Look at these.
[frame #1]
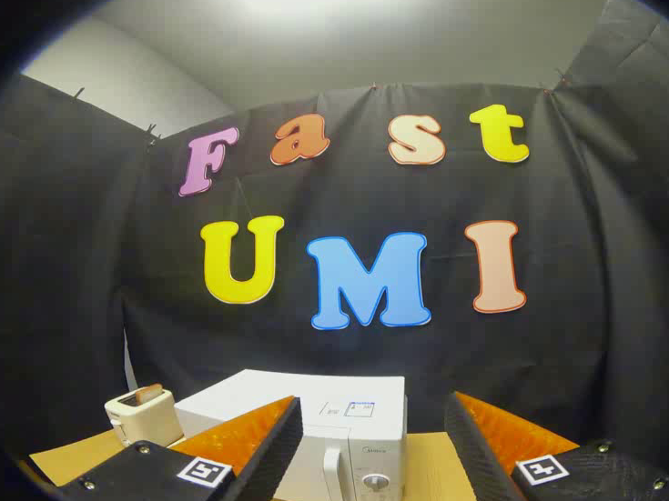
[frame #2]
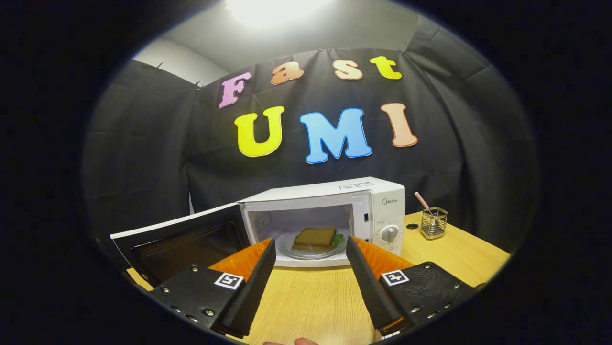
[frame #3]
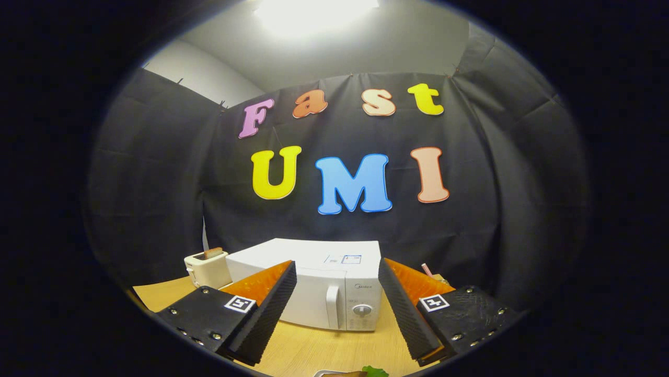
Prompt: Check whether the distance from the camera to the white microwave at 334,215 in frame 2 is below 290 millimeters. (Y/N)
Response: N.

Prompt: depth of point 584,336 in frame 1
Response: 564 millimeters.

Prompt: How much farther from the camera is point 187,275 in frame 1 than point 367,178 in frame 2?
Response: 452 millimeters.

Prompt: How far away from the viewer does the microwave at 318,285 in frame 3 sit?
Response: 322 millimeters.

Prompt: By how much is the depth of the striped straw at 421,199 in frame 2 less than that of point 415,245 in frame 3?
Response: 232 millimeters.

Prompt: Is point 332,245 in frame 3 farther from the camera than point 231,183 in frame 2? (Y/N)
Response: N.

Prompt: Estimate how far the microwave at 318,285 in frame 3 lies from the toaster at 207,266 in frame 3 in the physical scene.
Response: 487 millimeters.

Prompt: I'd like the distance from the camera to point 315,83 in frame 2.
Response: 767 millimeters.

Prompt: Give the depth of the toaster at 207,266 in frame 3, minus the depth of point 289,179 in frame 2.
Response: -339 millimeters.

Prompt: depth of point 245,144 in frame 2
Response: 825 millimeters.

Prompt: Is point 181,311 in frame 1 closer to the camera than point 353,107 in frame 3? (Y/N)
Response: N.

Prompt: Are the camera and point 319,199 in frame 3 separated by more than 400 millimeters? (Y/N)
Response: Y.

